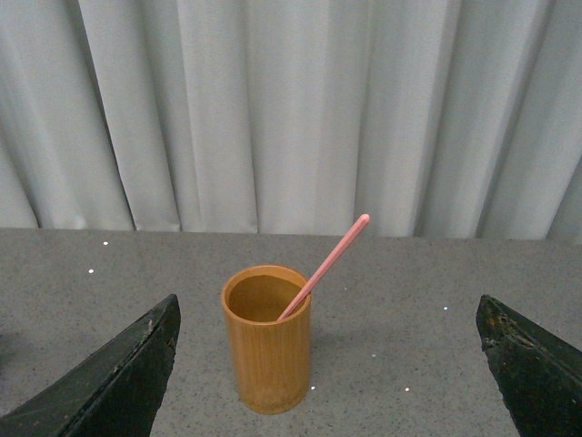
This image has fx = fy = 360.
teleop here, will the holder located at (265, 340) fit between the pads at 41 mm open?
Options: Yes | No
No
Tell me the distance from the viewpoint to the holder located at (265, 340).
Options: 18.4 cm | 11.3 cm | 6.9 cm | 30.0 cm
30.0 cm
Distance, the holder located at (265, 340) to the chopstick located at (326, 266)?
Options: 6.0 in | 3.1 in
3.1 in
